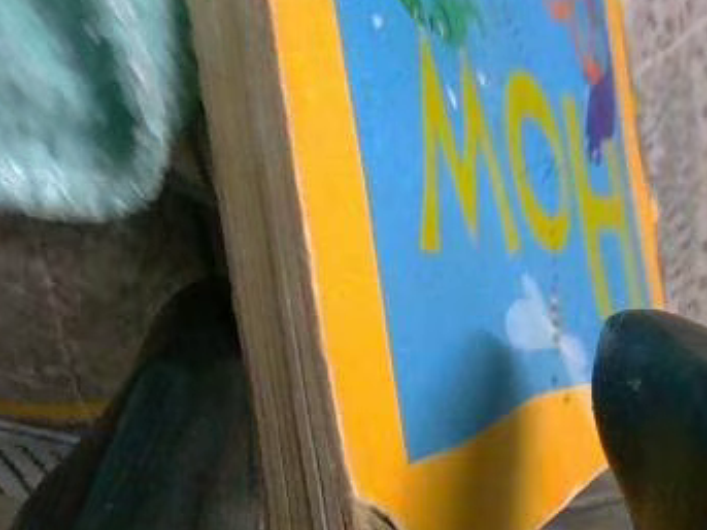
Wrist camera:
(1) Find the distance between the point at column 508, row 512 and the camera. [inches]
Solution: 4.4
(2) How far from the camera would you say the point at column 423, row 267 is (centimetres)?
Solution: 10.5
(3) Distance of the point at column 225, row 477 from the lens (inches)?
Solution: 2.9
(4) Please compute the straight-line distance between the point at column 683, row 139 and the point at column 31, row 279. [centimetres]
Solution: 24.6
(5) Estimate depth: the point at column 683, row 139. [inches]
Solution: 11.1
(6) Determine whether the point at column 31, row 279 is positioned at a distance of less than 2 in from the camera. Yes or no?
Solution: no
